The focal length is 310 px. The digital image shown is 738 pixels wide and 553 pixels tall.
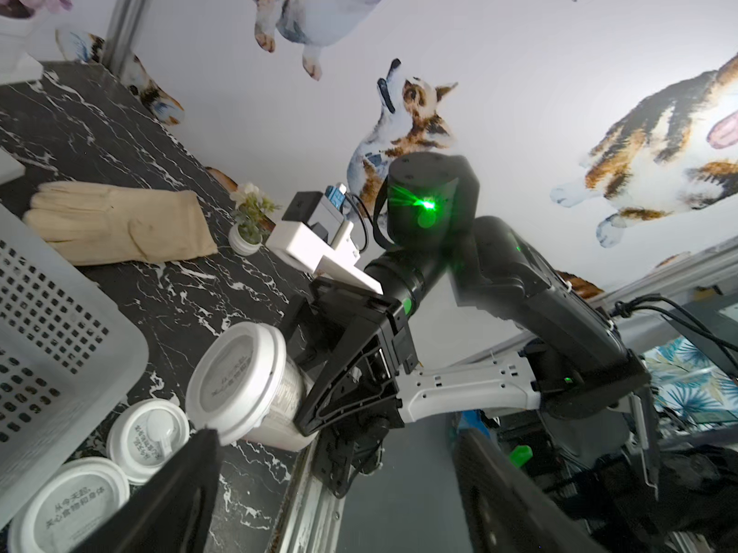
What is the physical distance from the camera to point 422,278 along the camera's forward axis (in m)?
0.30

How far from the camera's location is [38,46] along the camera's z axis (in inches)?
17.85

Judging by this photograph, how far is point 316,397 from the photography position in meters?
0.21

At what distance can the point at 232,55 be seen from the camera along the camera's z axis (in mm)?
570

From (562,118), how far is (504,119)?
9.3 cm

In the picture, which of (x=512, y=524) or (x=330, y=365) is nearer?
(x=512, y=524)

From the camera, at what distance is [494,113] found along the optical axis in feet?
1.86

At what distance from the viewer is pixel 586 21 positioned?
49.3cm

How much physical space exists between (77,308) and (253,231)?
0.31 meters

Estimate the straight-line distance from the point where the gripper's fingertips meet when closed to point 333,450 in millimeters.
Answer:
483

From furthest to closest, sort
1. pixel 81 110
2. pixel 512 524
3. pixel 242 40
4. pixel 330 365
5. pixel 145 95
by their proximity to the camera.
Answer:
pixel 145 95 > pixel 242 40 > pixel 81 110 > pixel 330 365 > pixel 512 524

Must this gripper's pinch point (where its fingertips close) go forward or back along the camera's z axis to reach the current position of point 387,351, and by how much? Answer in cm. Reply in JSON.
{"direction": "forward", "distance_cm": 14.8}

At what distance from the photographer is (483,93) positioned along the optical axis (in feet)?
1.82

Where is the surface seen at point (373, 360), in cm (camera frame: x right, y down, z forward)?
(0.2, 6.1, 24.5)

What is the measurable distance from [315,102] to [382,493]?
701mm

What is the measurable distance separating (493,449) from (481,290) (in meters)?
0.24

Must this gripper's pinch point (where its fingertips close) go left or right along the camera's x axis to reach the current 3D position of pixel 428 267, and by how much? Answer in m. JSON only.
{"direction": "right", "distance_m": 0.065}

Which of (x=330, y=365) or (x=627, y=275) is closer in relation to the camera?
(x=330, y=365)

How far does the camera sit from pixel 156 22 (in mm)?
555

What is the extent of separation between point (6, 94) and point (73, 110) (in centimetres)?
7.7

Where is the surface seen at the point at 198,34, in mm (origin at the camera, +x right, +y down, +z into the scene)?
(-329, -437, 558)

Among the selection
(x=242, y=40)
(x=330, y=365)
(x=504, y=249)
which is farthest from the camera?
(x=242, y=40)

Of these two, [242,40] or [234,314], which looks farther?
[242,40]

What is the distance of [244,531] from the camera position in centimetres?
37.5

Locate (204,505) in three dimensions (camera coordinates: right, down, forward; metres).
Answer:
(-0.043, 0.056, 0.078)

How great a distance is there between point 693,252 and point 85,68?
3.879ft

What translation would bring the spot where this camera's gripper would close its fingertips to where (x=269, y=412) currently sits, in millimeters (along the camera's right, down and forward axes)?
(-50, 26, 82)
